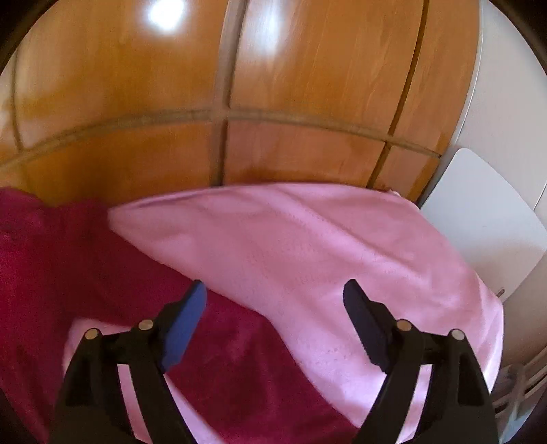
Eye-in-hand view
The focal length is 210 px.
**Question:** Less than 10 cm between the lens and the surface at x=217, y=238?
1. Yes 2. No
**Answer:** 2.

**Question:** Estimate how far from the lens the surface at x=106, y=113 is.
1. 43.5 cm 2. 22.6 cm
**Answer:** 2.

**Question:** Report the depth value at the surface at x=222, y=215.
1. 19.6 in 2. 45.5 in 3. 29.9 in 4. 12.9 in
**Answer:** 4.

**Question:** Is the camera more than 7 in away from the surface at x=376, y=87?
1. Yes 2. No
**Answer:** 1.

